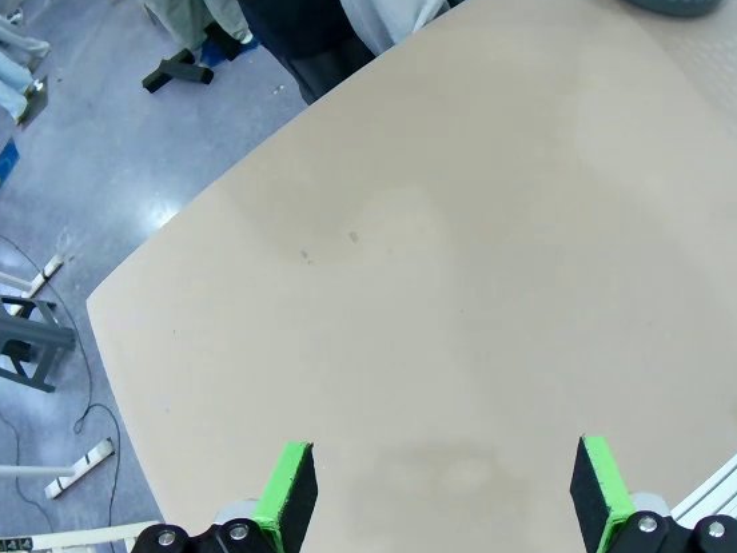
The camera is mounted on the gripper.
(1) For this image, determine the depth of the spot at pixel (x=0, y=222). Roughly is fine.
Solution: 228 cm
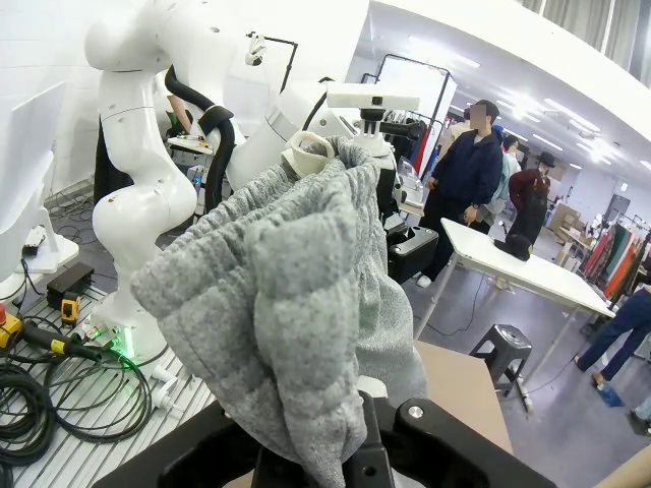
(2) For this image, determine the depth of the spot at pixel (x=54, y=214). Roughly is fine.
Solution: 243 cm
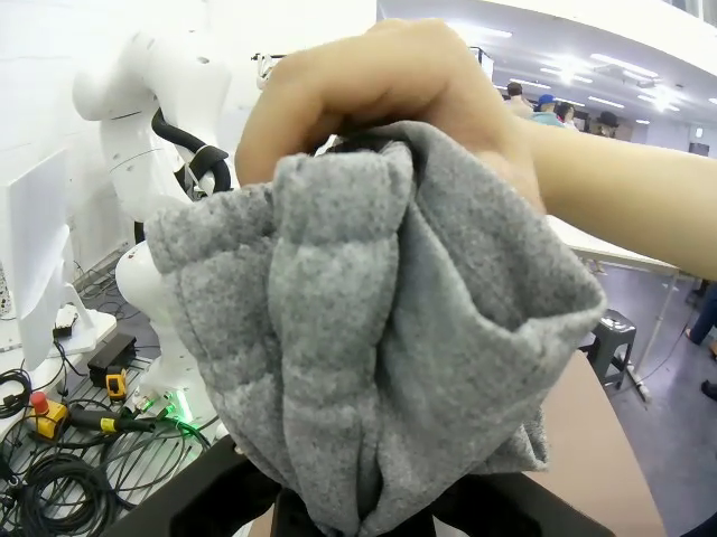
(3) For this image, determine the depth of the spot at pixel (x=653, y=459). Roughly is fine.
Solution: 150 cm
